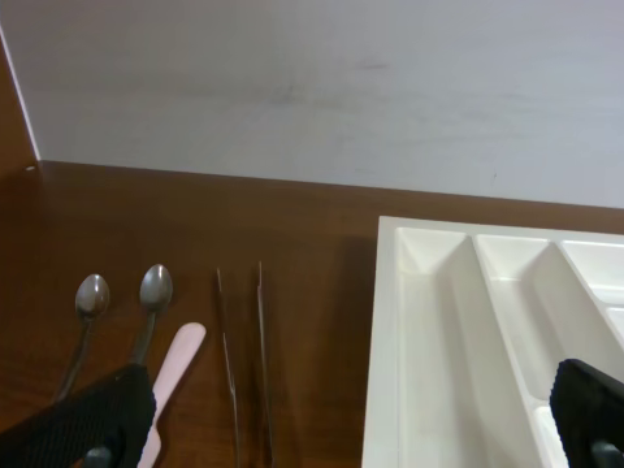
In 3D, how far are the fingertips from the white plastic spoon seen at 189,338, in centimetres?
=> 27.7
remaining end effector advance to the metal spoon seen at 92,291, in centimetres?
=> 23.2
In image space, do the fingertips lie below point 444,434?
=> no
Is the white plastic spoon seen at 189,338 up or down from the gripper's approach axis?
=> down
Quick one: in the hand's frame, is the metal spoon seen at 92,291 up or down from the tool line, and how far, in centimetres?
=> 13.1 down
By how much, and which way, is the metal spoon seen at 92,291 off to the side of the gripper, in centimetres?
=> 22.8 left
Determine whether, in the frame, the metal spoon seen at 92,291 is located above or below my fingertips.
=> above
